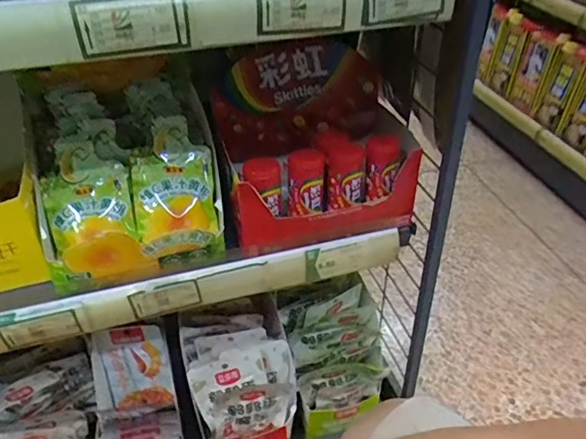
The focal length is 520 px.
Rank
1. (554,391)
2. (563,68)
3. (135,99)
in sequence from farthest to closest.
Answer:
(563,68), (554,391), (135,99)

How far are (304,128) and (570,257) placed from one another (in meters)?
0.96

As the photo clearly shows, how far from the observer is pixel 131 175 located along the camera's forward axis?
0.48 meters

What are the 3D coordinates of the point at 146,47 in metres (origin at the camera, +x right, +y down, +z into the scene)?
(-0.096, -0.112, 0.337)

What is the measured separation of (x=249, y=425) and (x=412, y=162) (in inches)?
14.29

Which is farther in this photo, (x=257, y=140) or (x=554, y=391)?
(x=554, y=391)

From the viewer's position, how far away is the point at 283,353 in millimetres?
648

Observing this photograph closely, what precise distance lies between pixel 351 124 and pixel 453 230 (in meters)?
0.75

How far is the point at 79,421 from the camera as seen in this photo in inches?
22.01

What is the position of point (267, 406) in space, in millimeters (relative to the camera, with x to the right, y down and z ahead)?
(-30, 218, 602)

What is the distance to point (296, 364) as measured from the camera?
643 mm

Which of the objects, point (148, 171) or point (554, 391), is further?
point (554, 391)

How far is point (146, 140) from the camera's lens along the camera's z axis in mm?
511

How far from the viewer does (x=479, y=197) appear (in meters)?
1.38

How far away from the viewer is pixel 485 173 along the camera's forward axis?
1.45m

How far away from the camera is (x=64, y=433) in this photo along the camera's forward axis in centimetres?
54.3

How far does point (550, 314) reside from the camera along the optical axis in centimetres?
108.9

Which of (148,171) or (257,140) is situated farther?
(257,140)

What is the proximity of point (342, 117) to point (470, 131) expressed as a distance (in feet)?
3.51

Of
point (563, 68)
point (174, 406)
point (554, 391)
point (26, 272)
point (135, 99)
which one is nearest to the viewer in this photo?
point (26, 272)

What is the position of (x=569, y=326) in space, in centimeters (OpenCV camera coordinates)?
(56.7, 21.9, 106.0)

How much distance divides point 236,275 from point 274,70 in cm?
20.3

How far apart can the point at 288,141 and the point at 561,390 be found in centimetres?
73.4
